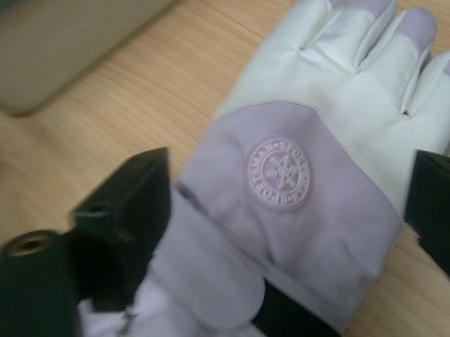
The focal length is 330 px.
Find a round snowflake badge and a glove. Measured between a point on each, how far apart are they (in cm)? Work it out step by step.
Round snowflake badge: pixel (276, 163), depth ≈ 13.2 cm
Glove: pixel (290, 186), depth ≈ 12.9 cm
Difference across the image ≈ 1.0 cm
Depth difference = 13.2 - 12.9 = 0.3 cm
Total distance = sqrt(difference across the image^2 + depth difference^2) = sqrt(1.0^2 + 0.3^2) = 1.0 cm
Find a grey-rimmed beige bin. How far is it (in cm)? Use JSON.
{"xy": [28, 25], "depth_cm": 22.4}
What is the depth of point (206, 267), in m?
0.120
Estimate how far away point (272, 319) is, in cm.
11.0
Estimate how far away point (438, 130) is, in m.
0.142
